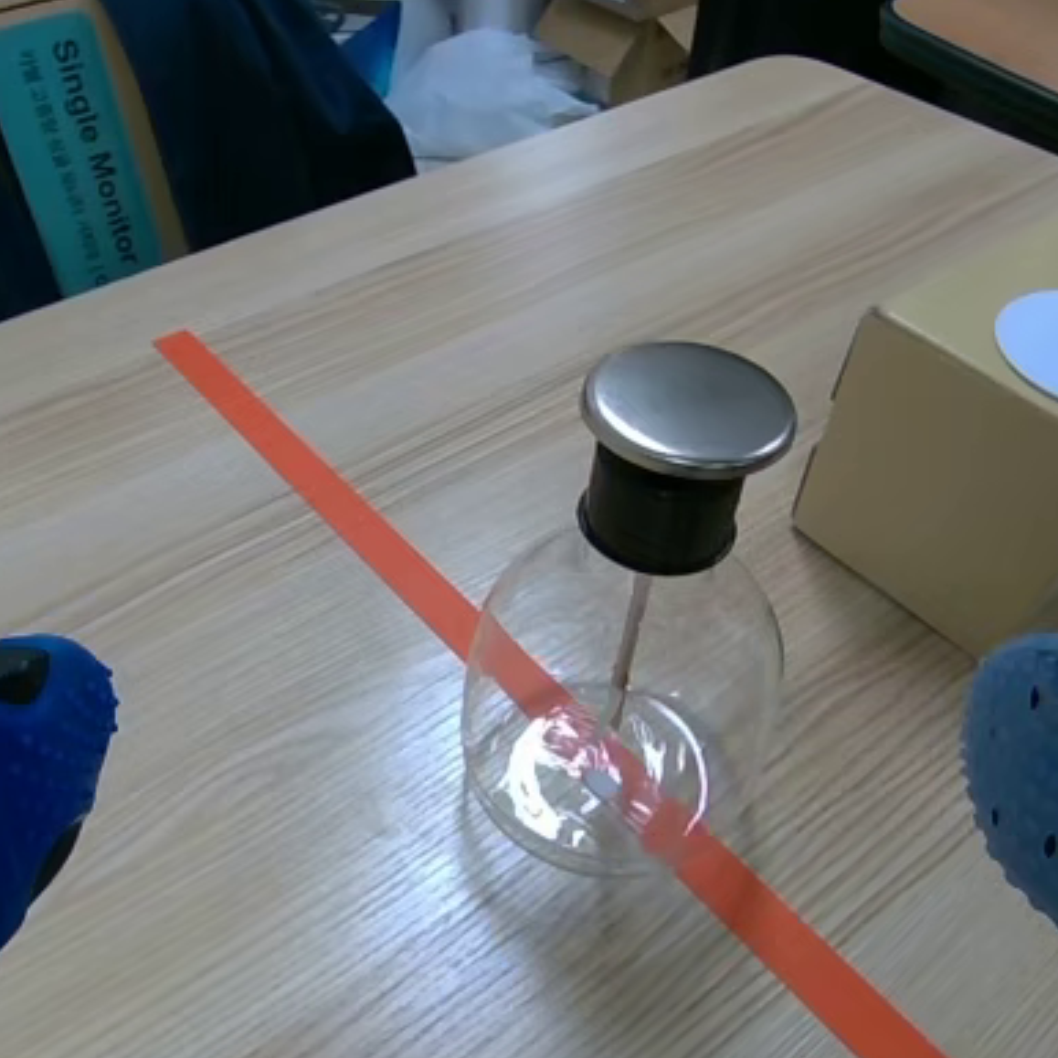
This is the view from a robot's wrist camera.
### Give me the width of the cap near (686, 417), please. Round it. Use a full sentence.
The span of the cap near (686, 417) from edge to edge is 4 cm.

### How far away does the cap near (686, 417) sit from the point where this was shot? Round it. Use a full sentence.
From the viewpoint of this photo, the cap near (686, 417) is 24 cm away.

